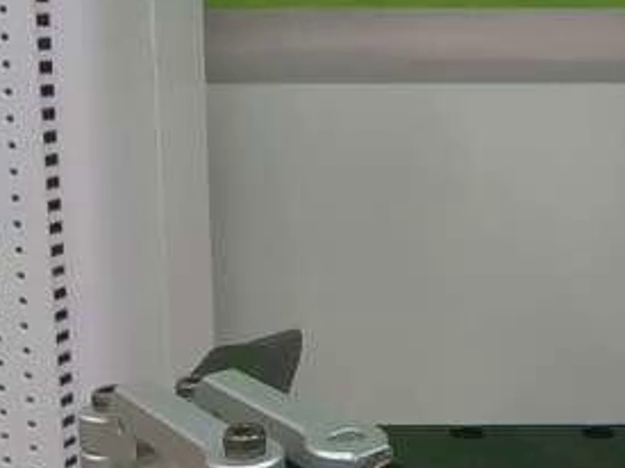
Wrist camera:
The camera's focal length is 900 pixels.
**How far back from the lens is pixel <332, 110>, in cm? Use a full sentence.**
Measured from the camera, pixel <332, 110> is 103.7 cm away.

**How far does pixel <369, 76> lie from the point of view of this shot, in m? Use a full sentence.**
Pixel <369, 76> appears at a camera distance of 1.022 m.

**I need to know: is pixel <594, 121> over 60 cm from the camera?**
Yes

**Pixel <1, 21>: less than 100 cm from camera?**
Yes

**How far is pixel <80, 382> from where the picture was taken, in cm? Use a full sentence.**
The distance between the lens and pixel <80, 382> is 61.6 cm.

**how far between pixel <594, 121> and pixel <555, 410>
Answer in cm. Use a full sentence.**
The actual distance between pixel <594, 121> and pixel <555, 410> is close to 36.1 cm.

